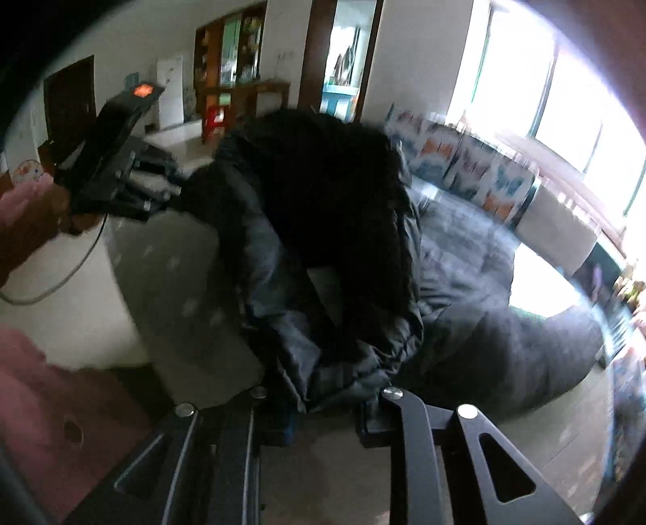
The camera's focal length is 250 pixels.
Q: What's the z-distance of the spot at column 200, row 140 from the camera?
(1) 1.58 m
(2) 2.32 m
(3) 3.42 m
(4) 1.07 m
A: (2) 2.32 m
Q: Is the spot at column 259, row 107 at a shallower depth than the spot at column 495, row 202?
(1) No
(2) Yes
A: (1) No
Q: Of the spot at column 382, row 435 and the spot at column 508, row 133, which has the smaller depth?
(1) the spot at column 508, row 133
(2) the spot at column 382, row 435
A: (2) the spot at column 382, row 435
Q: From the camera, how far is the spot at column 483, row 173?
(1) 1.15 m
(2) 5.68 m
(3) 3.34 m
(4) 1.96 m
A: (1) 1.15 m
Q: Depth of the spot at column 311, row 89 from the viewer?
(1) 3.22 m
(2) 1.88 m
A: (2) 1.88 m
